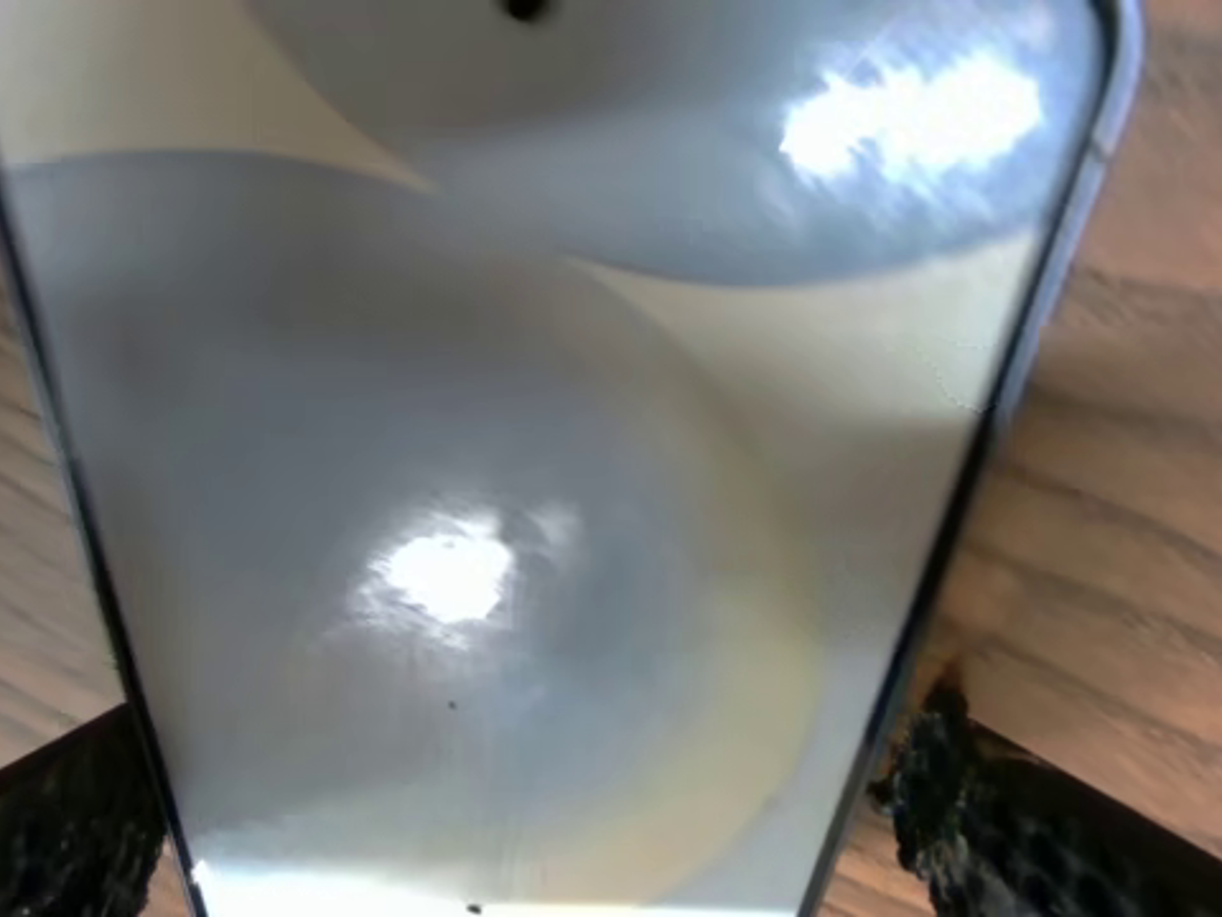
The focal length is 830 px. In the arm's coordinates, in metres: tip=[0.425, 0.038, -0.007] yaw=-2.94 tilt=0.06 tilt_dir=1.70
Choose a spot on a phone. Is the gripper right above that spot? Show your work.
Phone: pixel (535, 291)
Going straight down, the gripper lands at: (544, 752)
Gap right in the picture ≈ -0.001 m
Gap up in the picture ≈ 0.055 m
Picture right, in the arm's axes = (cos(yaw), sin(yaw)) = (cos(-2.94), sin(-2.94)) = (-0.980, -0.200)
Picture up, in the arm's axes = (-sin(yaw), cos(yaw)) = (0.200, -0.980)
Move = gap right × picture right + gap up × picture up = -0.001 × (-0.980, -0.200) + 0.055 × (0.200, -0.980) = (0.012, -0.054) m
New position = tip + move = (0.425, 0.038) + (0.012, -0.054) = (0.437, -0.016) m
Distance to move = √(0.012² + (-0.054)²) = 0.055 m
Lined up (within 0.02 m)? 0.055 ≥ 0.02, so no
